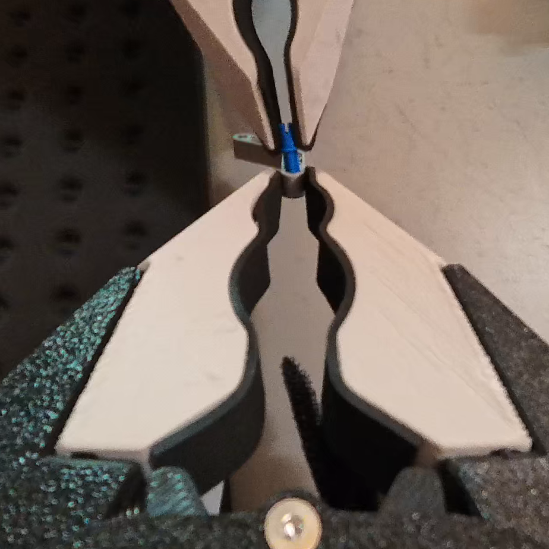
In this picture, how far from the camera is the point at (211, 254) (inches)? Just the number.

4

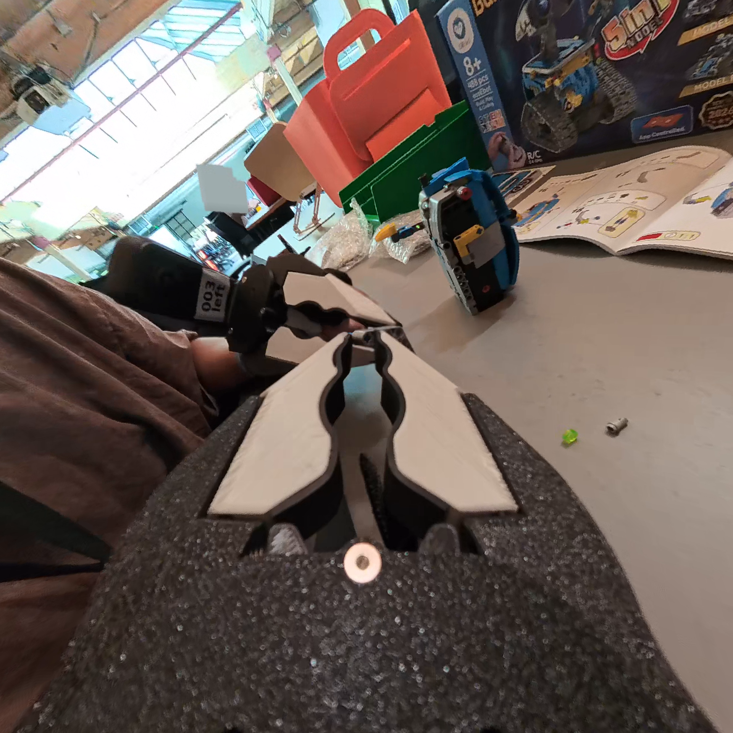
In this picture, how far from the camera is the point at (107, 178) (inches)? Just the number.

191

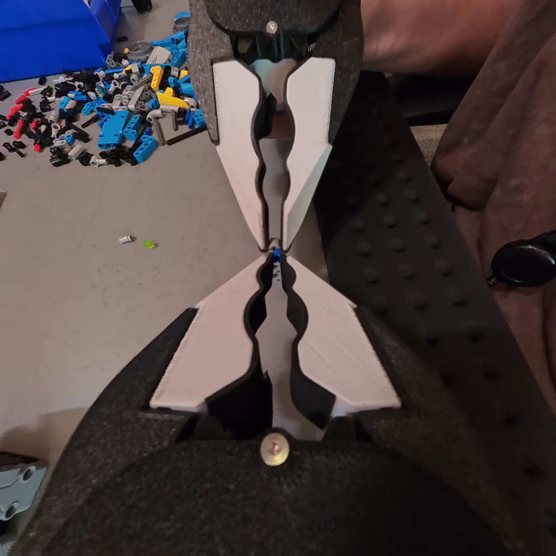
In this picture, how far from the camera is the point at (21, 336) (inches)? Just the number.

8

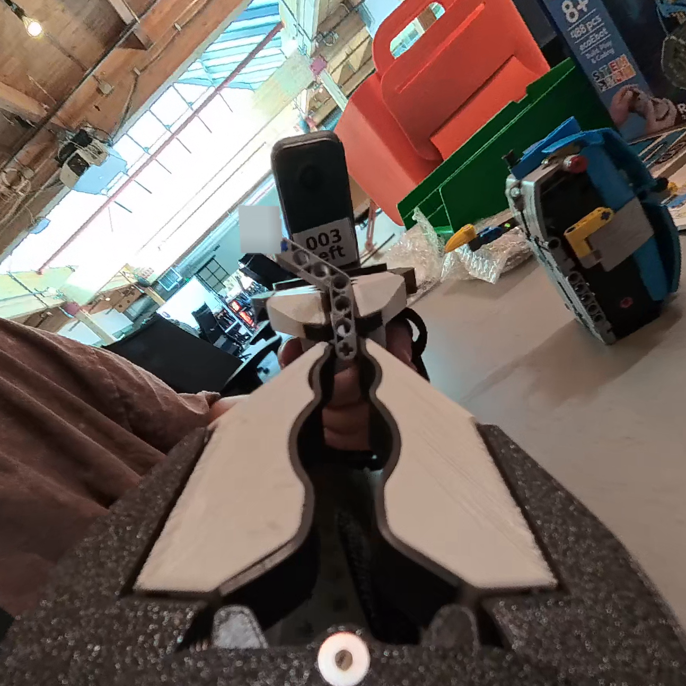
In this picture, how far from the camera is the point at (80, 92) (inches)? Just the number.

175

